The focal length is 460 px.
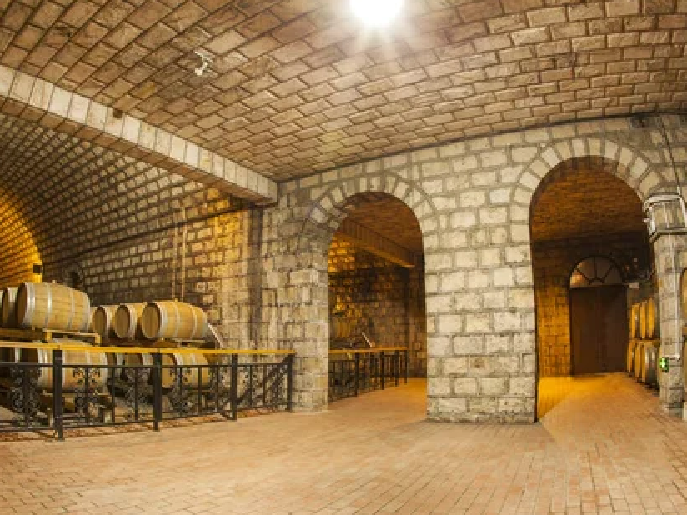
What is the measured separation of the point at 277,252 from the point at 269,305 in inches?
39.3

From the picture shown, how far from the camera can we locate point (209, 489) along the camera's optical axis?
3.42 metres

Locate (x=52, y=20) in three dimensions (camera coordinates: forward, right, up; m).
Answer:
(4.26, -2.79, 2.26)

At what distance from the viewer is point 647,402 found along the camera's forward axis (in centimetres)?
699

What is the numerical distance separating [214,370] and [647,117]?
7281 millimetres

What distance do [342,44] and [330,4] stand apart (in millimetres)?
567

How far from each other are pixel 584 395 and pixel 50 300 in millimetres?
9108

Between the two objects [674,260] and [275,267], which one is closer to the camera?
[674,260]

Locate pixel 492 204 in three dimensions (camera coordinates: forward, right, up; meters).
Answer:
(6.93, 2.15, 0.77)

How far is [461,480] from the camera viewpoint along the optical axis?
12.5ft

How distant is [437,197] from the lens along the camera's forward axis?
726 centimetres

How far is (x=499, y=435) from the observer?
5605 millimetres

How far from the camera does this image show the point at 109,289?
12320 mm

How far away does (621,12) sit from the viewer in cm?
457

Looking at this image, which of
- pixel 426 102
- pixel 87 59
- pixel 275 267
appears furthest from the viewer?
pixel 275 267

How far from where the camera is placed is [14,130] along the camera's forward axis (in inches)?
382

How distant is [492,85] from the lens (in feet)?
18.6

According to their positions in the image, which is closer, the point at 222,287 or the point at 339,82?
the point at 339,82

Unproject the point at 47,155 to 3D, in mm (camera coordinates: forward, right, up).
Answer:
(10567, -7120, 2434)

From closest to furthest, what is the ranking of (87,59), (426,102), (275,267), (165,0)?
(165,0)
(87,59)
(426,102)
(275,267)

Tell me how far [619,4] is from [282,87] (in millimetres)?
3406

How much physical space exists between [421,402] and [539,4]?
6.81 metres

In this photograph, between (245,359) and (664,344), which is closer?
(664,344)
